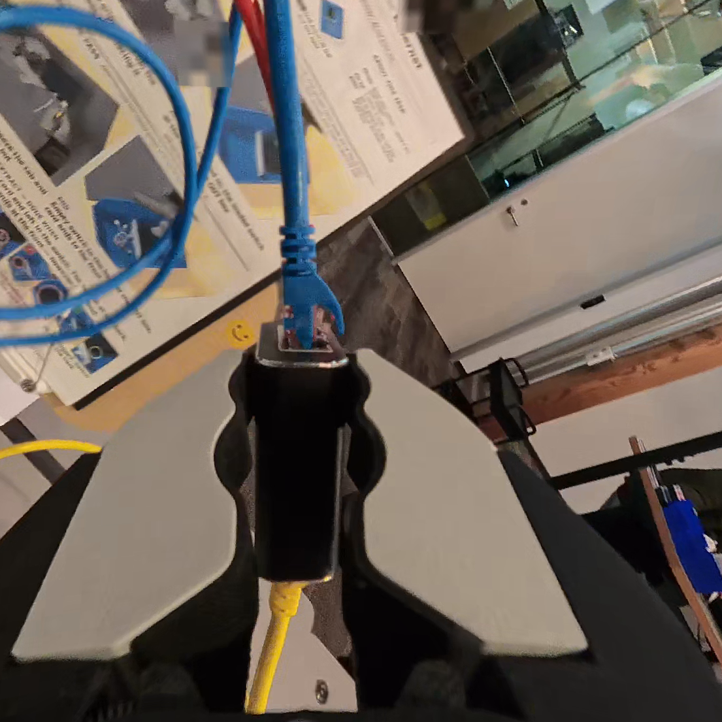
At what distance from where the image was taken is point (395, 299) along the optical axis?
12.935 feet

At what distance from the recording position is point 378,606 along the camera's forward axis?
69mm

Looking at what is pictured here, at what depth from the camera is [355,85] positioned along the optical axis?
1.409ft

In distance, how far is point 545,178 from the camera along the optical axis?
376.7 cm

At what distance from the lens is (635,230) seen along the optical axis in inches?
150.82

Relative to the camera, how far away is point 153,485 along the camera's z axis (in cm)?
8.3

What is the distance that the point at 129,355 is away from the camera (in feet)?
1.43

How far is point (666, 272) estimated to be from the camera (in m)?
3.85

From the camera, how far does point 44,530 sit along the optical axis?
0.238 feet
